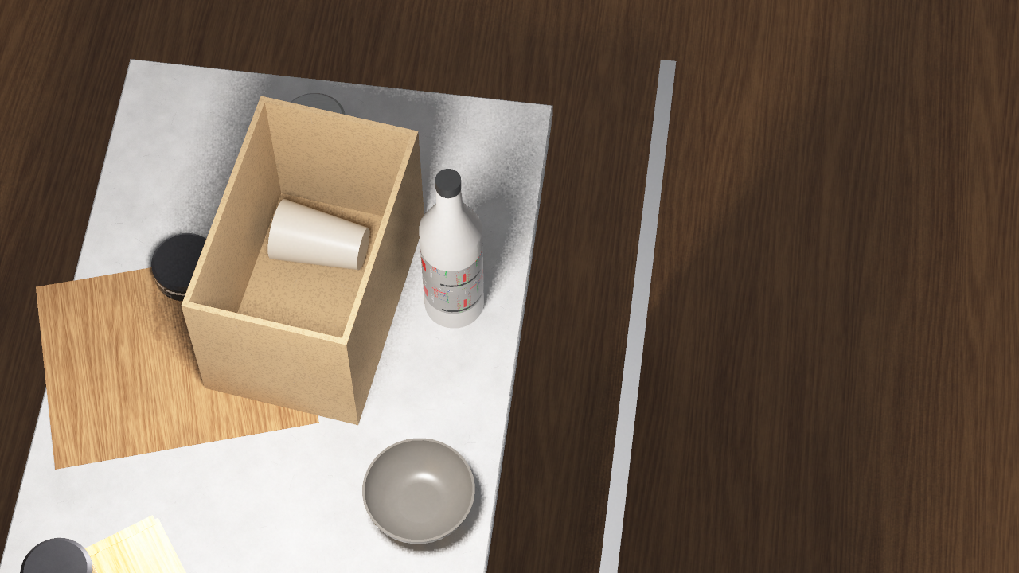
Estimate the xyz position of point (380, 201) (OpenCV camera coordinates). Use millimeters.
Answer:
(-165, -109, 2814)

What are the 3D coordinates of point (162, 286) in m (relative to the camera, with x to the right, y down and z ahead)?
(-0.440, 0.001, 2.773)

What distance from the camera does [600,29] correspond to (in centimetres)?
384.8

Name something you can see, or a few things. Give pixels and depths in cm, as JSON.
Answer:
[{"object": "bottle", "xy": [451, 256], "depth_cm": 261.0}, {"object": "can", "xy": [177, 263], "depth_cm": 277.7}]

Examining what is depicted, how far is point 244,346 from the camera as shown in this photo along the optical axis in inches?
102.09

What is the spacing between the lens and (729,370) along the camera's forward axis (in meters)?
3.531

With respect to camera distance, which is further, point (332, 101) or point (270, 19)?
point (270, 19)

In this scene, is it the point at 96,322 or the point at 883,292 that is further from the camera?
the point at 883,292

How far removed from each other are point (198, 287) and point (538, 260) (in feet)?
3.732

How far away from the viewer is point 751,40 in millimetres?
3836

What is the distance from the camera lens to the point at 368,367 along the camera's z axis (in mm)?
2684

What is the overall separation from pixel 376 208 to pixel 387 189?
0.057 metres

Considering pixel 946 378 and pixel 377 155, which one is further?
pixel 946 378

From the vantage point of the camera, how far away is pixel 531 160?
9.487ft

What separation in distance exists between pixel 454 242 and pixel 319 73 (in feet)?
4.188

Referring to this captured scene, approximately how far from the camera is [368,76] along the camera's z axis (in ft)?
12.472

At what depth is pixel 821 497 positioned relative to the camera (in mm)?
3426

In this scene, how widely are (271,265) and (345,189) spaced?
137mm
